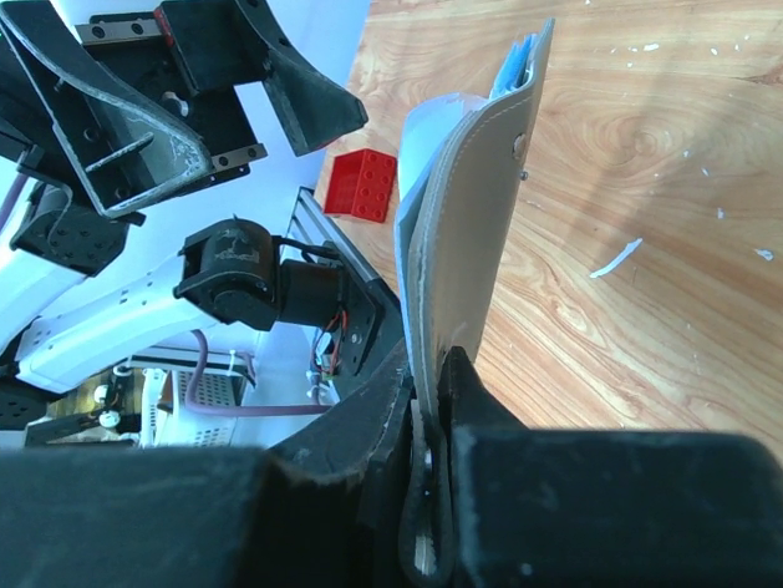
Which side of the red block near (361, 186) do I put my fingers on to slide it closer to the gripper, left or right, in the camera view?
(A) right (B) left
B
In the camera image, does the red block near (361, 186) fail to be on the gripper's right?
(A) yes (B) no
A
